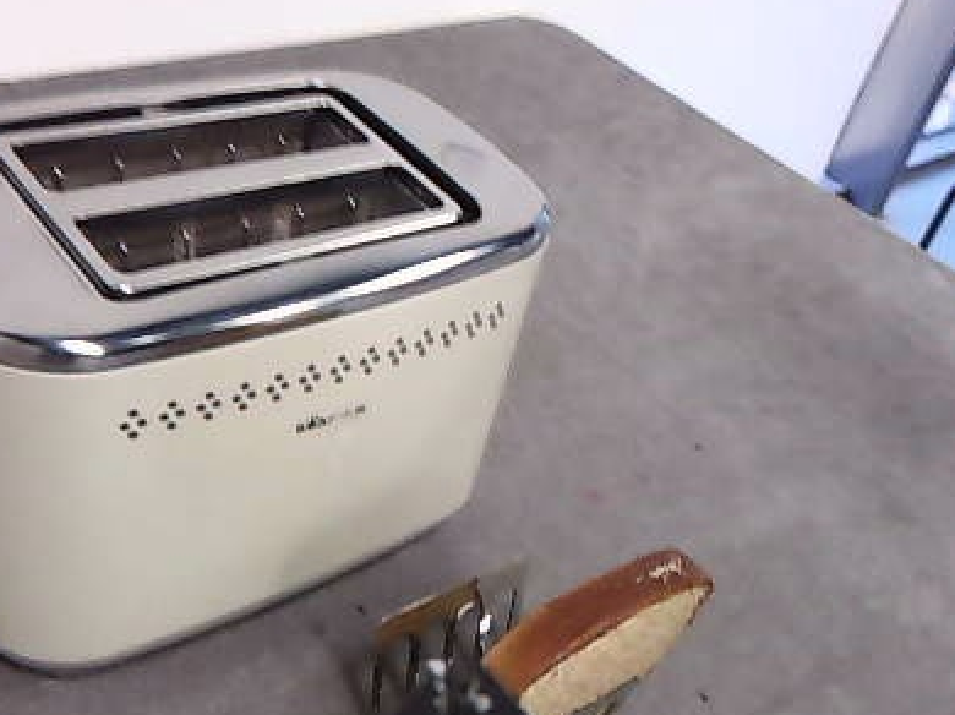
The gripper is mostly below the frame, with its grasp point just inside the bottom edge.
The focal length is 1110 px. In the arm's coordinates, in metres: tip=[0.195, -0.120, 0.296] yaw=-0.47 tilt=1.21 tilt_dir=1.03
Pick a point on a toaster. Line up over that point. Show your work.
Toaster: at (199, 324)
Where the gripper would land: below the picture
Offset right in the picture: about -0.064 m
Offset up in the picture: about 0.217 m
Picture right, in the arm's axes = (cos(yaw), sin(yaw)) = (cos(-0.47), sin(-0.47)) = (0.892, -0.453)
Picture up, in the arm's axes = (-sin(yaw), cos(yaw)) = (0.453, 0.892)
Move = offset right * picture right + offset up * picture up = -0.064 * (0.892, -0.453) + 0.217 * (0.453, 0.892) = (0.041, 0.223) m
Goal = tip + move = (0.195, -0.120) + (0.041, 0.223) = (0.236, 0.103) m
Distance to move = sqrt(0.041^2 + 0.223^2) = 0.227 m
Already lined up (within 0.02 m)? 0.227 >= 0.02, so no
